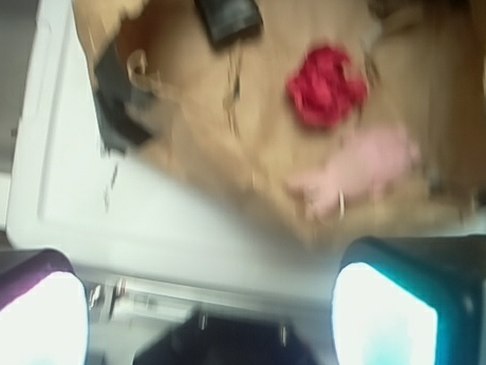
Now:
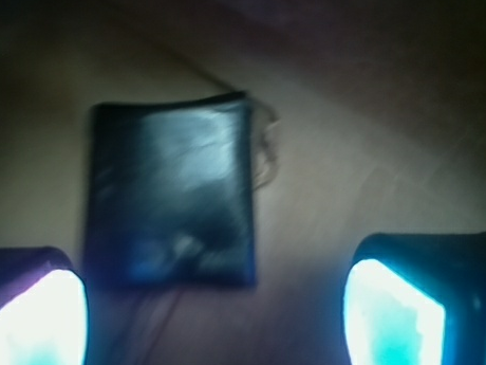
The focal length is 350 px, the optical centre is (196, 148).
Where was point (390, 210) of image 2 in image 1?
out of view
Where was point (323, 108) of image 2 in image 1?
out of view
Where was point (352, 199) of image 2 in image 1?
[284, 1]
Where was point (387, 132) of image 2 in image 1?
out of view
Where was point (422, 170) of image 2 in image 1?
out of view
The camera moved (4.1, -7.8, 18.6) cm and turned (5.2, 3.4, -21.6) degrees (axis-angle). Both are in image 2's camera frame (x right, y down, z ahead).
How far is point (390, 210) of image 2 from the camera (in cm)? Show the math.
Same point in image 1: out of view, so can't triangulate
Depth ≈ 10.5 cm
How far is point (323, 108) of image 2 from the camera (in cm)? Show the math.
Same point in image 1: out of view, so can't triangulate
Depth ≈ 11.0 cm
